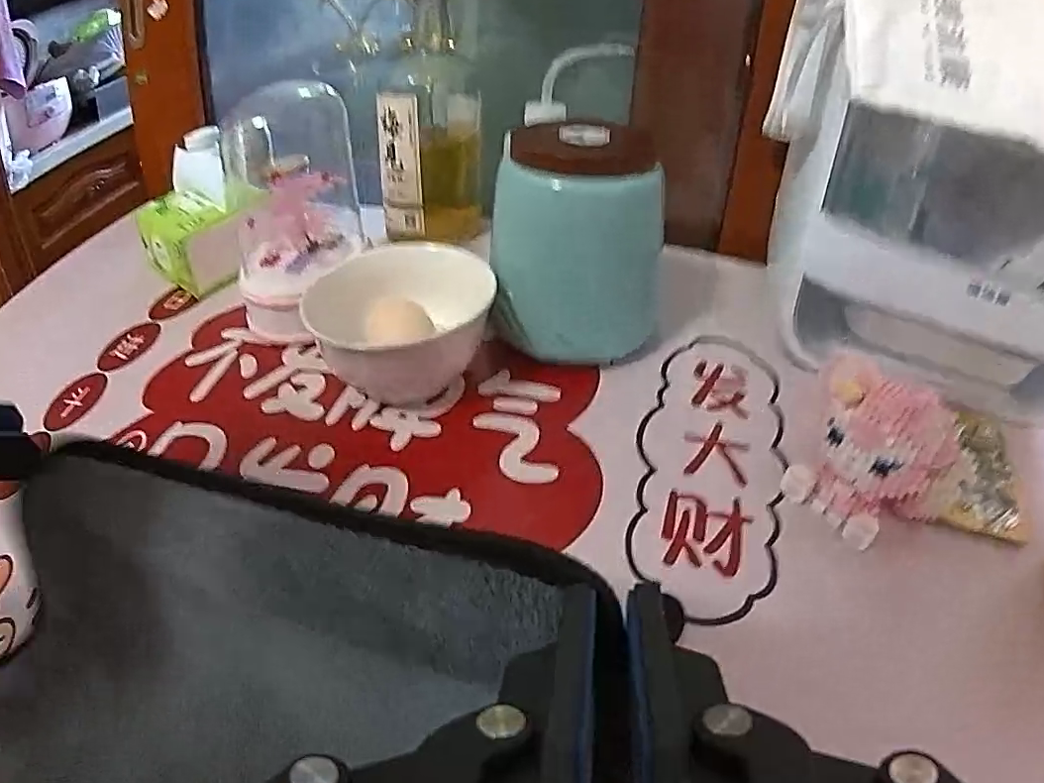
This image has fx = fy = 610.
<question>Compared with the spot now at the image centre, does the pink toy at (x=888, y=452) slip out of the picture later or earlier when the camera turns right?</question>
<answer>later</answer>
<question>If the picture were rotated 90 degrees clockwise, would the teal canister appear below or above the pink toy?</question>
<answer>above</answer>
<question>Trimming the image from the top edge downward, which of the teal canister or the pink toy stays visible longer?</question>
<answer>the pink toy</answer>
